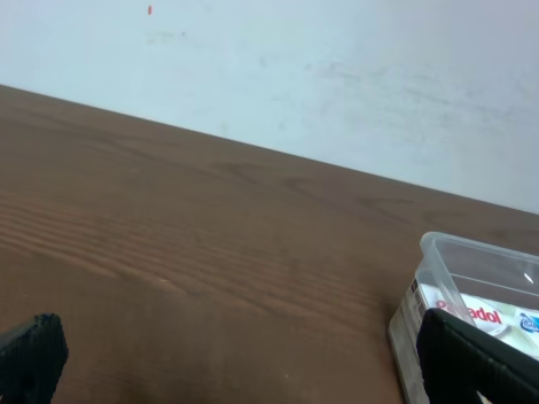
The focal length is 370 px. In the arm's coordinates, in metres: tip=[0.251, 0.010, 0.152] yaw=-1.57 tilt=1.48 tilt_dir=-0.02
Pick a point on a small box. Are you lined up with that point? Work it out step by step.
Small box: pixel (522, 295)
Going straight down, the gripper lands: below the image
Offset right in the image ≈ 0.265 m
Offset up in the image ≈ 0.154 m
Image right, in the arm's axes = (cos(yaw), sin(yaw)) = (cos(-1.57), sin(-1.57)) = (0.001, -1.000)
Image up, in the arm's axes = (-sin(yaw), cos(yaw)) = (1.000, 0.001)
Move = offset right · image right + offset up · image up = 0.265 · (0.001, -1.000) + 0.154 · (1.000, 0.001) = (0.154, -0.265) m
Goal = tip + move = (0.251, 0.010) + (0.154, -0.265) = (0.405, -0.255) m
Length of the move = √(0.154² + (-0.265)²) = 0.306 m
Lined up (within 0.02 m)? 0.306 ≥ 0.02, so no
